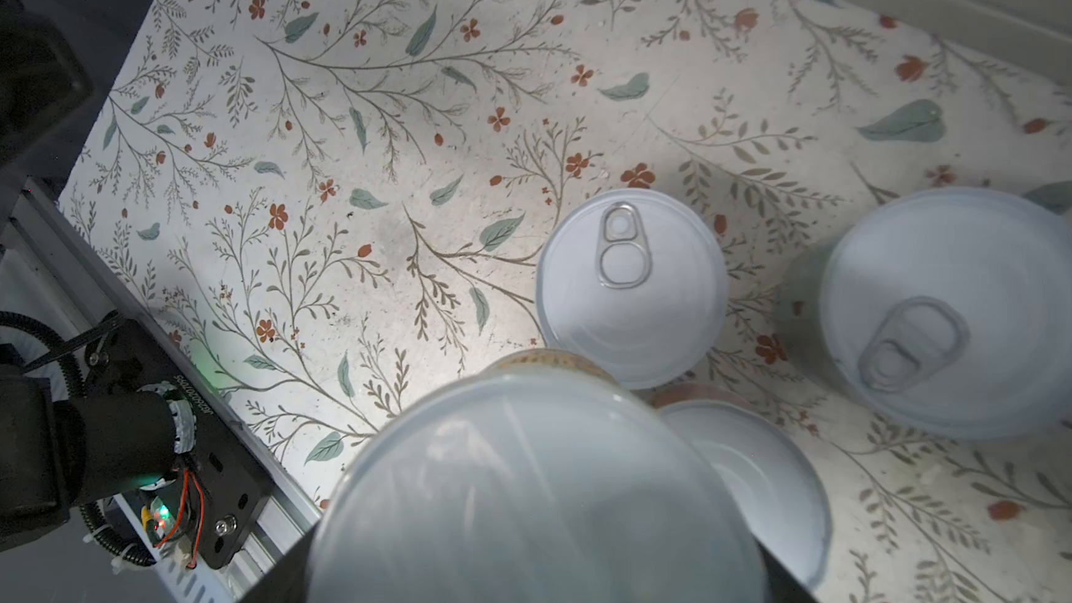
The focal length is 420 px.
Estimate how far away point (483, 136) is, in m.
0.26
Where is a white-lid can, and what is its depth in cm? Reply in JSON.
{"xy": [632, 281], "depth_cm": 16.6}
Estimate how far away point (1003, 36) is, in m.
0.18
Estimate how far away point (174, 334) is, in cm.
32.7
